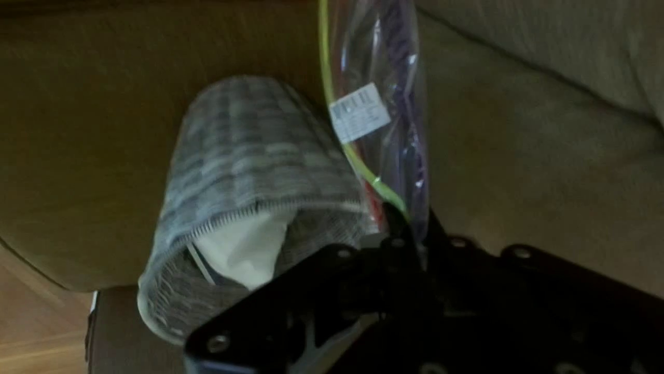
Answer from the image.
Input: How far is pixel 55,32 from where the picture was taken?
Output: 16.7 in.
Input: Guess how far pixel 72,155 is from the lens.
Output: 21.6 in.
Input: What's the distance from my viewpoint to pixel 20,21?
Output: 16.0 in.
